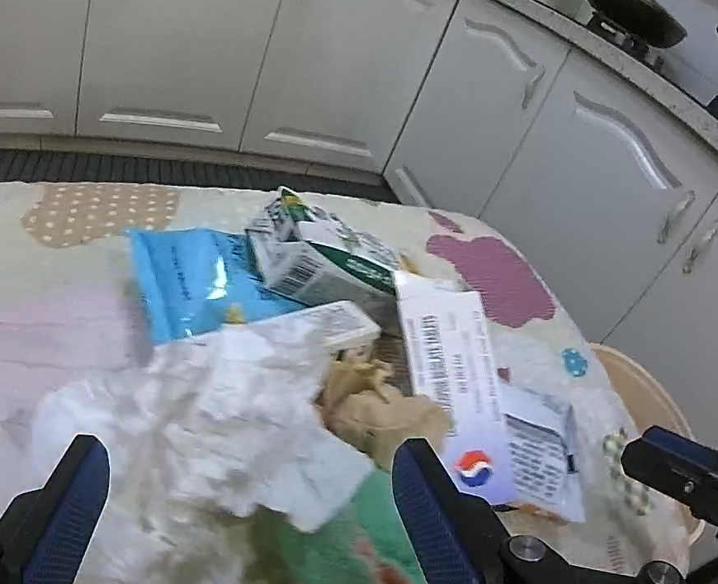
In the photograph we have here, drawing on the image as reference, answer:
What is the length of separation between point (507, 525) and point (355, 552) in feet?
0.439

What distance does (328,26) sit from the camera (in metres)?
1.198

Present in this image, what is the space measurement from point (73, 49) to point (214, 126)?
0.441 m

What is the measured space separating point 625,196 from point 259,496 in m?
0.895

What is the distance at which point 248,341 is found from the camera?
18.6cm

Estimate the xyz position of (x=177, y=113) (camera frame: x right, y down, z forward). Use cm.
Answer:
(-46.2, -48.3, 123.5)

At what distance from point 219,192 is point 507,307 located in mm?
250

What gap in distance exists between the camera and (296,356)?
19.7 cm

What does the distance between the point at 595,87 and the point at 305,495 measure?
993 mm

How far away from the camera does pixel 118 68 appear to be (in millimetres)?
1078

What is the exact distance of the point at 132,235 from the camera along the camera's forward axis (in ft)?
0.842

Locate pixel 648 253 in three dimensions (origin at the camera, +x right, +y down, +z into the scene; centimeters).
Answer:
(51.7, -7.4, 79.5)

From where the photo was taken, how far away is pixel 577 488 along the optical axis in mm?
255

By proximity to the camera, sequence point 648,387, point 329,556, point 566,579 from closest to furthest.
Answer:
1. point 566,579
2. point 329,556
3. point 648,387

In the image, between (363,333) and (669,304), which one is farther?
(669,304)

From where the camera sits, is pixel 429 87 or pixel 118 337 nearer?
pixel 118 337

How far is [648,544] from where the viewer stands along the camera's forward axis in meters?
0.288

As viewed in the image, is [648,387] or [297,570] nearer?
[297,570]

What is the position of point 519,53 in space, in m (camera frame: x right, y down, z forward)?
(0.397, -0.549, 1.059)

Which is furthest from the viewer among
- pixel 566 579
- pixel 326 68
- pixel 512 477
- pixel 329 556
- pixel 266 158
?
pixel 266 158

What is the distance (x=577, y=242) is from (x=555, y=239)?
57 mm

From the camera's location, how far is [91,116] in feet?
3.739

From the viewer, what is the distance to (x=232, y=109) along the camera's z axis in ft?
4.216
